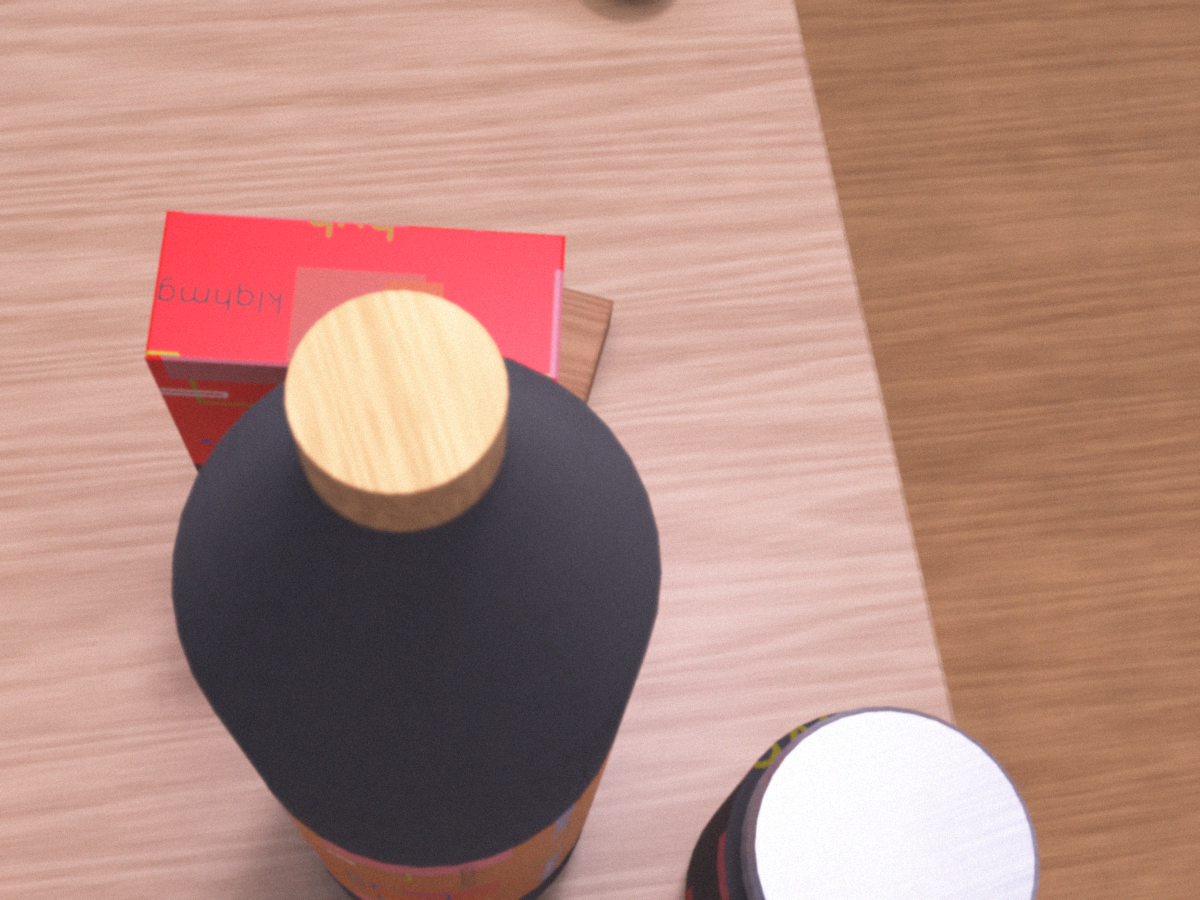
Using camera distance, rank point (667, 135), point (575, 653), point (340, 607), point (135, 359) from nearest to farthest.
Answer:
point (340, 607) < point (575, 653) < point (135, 359) < point (667, 135)

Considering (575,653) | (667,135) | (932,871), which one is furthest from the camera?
(667,135)

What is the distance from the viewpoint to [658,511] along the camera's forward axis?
1.804ft

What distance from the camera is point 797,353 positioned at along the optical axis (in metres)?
0.57

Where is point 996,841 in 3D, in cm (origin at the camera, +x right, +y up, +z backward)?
(9.7, -9.6, -40.2)

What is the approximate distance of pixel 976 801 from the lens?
1.329 ft

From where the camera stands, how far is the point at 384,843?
32.2 cm

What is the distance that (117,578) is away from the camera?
0.53m

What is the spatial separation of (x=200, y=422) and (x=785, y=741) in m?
0.17

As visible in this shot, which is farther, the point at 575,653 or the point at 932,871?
the point at 932,871

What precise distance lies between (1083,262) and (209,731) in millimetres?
1030

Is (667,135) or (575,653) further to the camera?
(667,135)

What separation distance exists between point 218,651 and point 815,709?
0.950 ft

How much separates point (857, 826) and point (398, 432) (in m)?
0.22

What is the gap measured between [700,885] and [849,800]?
77 millimetres

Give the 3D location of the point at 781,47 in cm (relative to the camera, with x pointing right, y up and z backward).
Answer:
(6.9, 15.2, -62.1)

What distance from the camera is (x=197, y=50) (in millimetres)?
604

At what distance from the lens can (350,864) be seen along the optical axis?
0.38 meters

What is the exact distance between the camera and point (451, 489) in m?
0.22

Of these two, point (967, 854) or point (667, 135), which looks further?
point (667, 135)

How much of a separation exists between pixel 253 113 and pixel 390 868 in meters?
0.33

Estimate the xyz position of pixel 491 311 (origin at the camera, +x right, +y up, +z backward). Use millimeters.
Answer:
(-25, 32, -376)

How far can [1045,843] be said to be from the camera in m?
1.19
